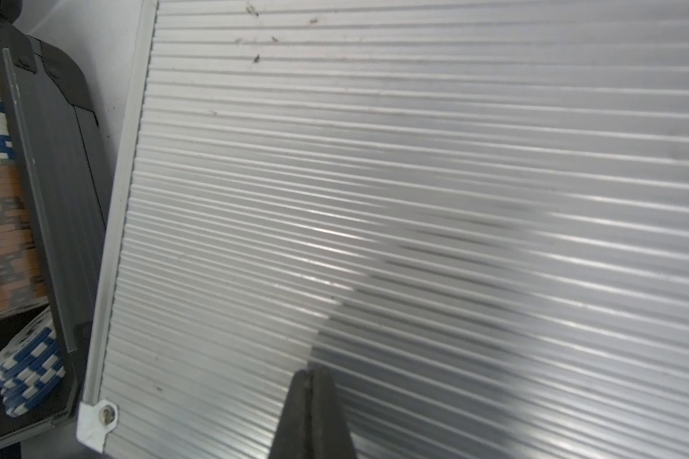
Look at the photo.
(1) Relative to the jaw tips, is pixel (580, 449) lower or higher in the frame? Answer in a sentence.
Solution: In the frame, pixel (580, 449) appears lower than the jaw tips.
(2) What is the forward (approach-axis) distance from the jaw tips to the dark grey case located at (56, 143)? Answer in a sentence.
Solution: I'd say 0.109 meters.
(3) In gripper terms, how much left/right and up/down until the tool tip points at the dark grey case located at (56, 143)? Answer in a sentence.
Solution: Go 0.145 meters to the left and 0.037 meters up.
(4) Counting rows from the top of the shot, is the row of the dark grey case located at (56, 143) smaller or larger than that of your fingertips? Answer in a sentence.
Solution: The row number is smaller for the dark grey case located at (56, 143).
